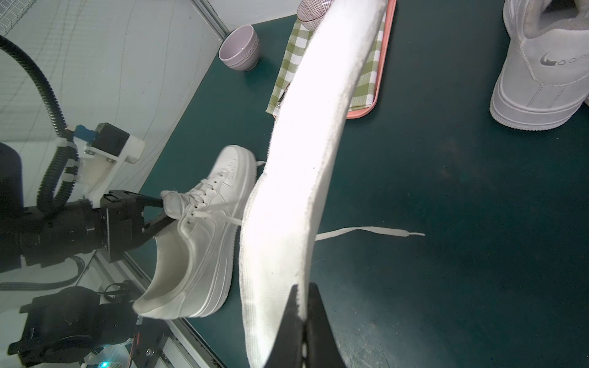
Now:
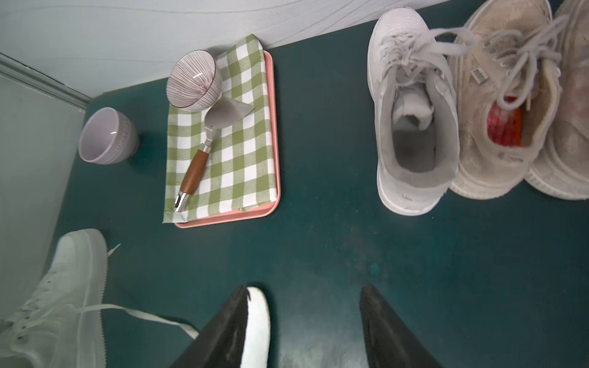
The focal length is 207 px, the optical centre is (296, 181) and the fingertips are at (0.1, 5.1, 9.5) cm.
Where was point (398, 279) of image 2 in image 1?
[494, 191]
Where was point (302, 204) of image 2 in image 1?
[396, 114]
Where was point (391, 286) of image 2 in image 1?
[481, 195]
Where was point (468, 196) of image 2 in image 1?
out of view
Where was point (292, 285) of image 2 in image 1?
[367, 178]
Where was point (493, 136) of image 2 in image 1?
out of view
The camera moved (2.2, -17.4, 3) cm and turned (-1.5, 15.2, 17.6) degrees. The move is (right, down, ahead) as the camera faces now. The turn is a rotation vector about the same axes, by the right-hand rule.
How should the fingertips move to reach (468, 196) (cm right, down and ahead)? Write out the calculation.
Match in image 1: out of view, so can't triangulate
Estimated depth ≈ 25.1 cm
Right of the camera = (x − centre x) × depth ÷ focal length = (468 − 296) × 25.1 ÷ 207 = 20.9 cm
Down from the camera = (y − centre y) × depth ÷ focal length = (196 − 181) × 25.1 ÷ 207 = 1.8 cm
Offset = (right, down, depth) − fingertips = (20.9, 1.8, 25.1) − (0.1, 5.1, 9.5) = (20.8, -3.3, 15.6) cm
Between the fingers? no
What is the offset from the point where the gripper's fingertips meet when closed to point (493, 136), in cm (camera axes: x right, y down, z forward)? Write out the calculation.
Match in image 1: out of view, so can't triangulate
Estimated depth ≈ 21.1 cm
Right of the camera ≈ 20.1 cm
Down from the camera ≈ -4.2 cm
Offset = (right, down, depth) − fingertips = (20.1, -4.2, 21.1) − (0.1, 5.1, 9.5) = (20.0, -9.3, 11.6) cm
Between the fingers? no
